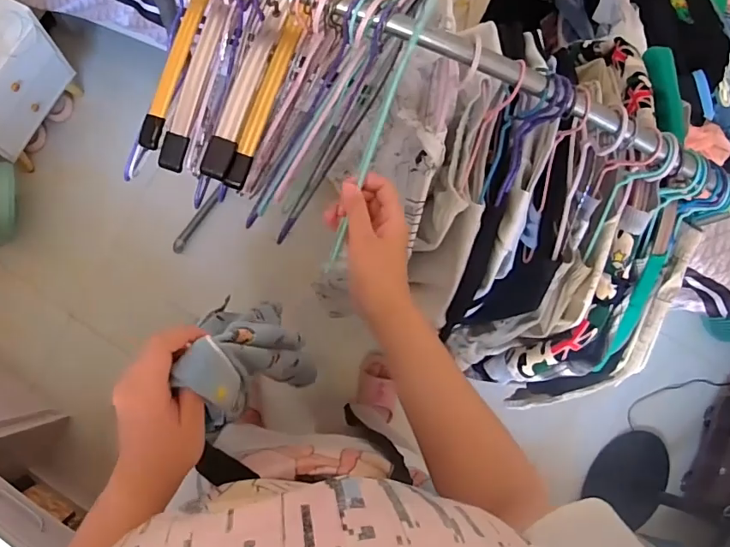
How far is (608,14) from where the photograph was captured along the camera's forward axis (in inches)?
32.50

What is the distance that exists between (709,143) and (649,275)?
61.2cm

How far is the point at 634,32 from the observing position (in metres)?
0.885

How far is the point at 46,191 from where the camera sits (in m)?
1.256

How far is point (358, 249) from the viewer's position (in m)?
0.450

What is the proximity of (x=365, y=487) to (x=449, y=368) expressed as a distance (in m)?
0.150

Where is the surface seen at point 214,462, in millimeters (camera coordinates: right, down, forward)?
(-130, 177, 447)

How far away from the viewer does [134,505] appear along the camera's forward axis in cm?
33.2

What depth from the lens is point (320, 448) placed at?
475 millimetres

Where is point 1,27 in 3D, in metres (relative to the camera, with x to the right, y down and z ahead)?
(-0.812, -0.549, 0.888)

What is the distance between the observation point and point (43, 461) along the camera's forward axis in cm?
111.5

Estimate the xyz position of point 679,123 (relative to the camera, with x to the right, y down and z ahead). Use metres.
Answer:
(0.413, -0.169, 0.568)

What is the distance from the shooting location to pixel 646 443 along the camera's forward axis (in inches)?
55.26

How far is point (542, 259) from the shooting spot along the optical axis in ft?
1.976

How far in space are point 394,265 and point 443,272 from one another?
0.189 metres
